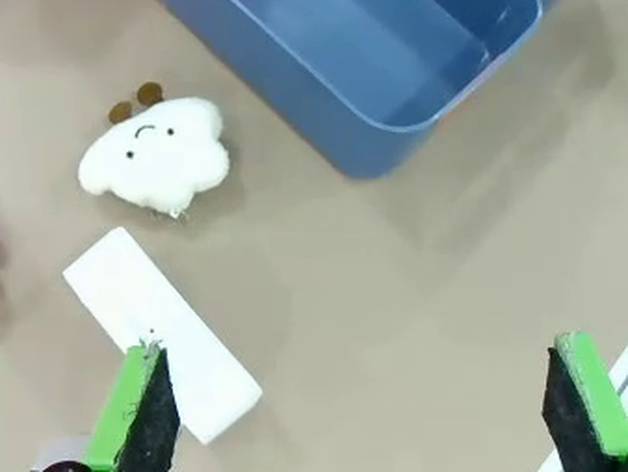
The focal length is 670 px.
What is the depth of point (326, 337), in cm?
45.7
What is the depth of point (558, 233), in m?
0.53
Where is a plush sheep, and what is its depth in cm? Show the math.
Position in the image: (162, 157)
Opposite edges: (104, 132), (227, 173)
Span in the image = √((227 - 104)² + (173 - 132)²) = 130 px
Physical span ≈ 9.1 cm
Distance = focal length × physical span / span in the image = 670 × 9.1 / 130 = 46.9 cm
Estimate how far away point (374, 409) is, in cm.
44.2
